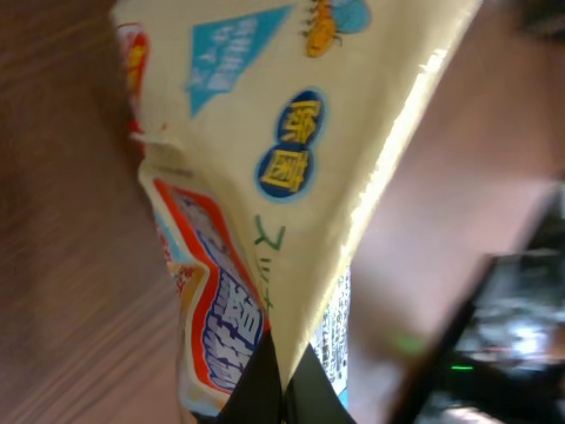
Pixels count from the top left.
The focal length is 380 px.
Can you tell if the surface at <325, 199> is closer to the camera than the surface at <529, 63>?
a. No
b. Yes
b.
Of the surface at <113, 118> and the surface at <14, 73>, which lies nearer to the camera?
a. the surface at <113, 118>
b. the surface at <14, 73>
b.
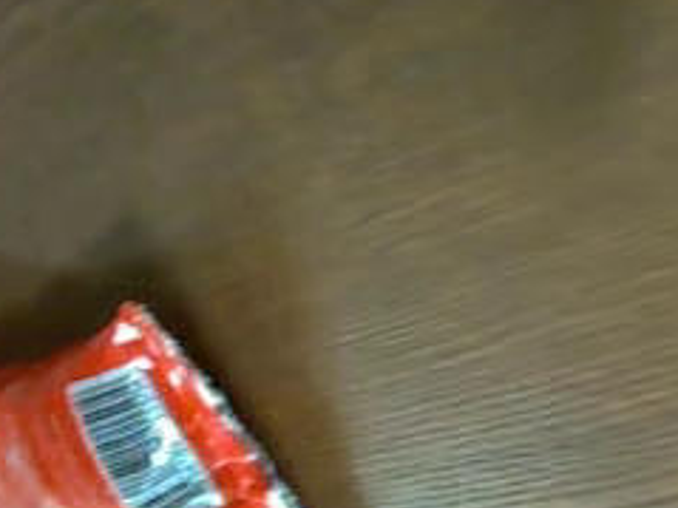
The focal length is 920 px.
Can you tell if the surface at <531, 449> is closer to the camera than the surface at <577, 9>?
a. Yes
b. No
b.
Of the surface at <299, 83> and the surface at <4, 146>, which lies nearer to the camera?
a. the surface at <4, 146>
b. the surface at <299, 83>
b.
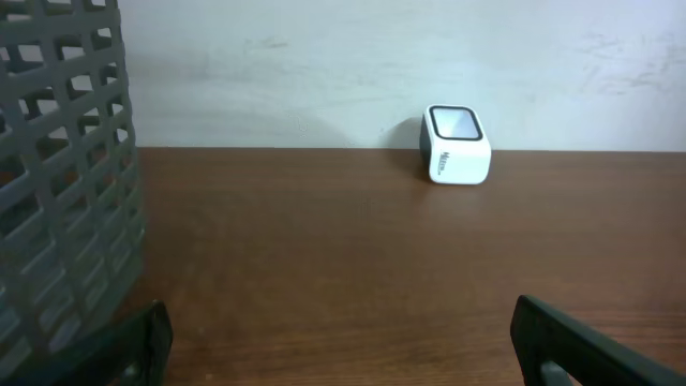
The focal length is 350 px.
Can you tell if the surface at <297, 35> is closer to the camera than the surface at <421, 264>?
a. No
b. Yes
a.
Of the surface at <488, 278> and the surface at <489, 123>, which lies nearer to the camera?
a. the surface at <488, 278>
b. the surface at <489, 123>
a.
